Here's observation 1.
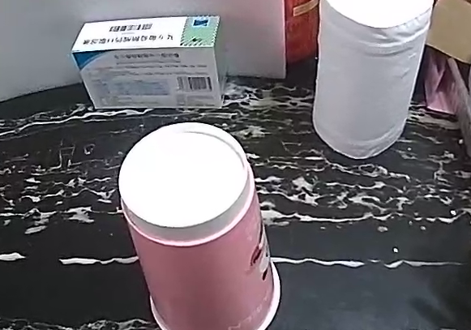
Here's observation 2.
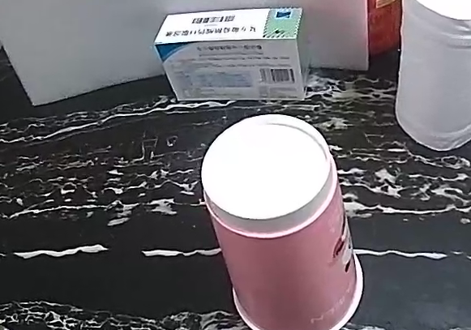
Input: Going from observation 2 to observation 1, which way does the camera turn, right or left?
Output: Right
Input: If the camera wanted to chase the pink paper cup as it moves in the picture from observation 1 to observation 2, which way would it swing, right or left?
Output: Right
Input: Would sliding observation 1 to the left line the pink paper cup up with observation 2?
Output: No
